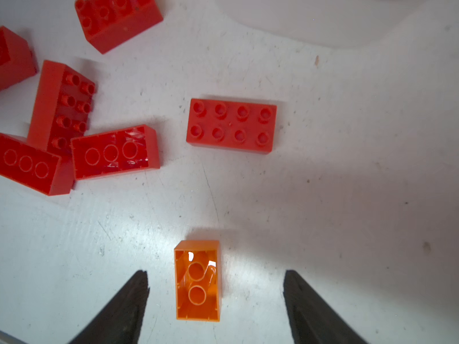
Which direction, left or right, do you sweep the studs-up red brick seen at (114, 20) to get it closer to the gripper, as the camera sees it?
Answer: right
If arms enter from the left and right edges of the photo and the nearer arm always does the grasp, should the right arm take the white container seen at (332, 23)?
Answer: yes
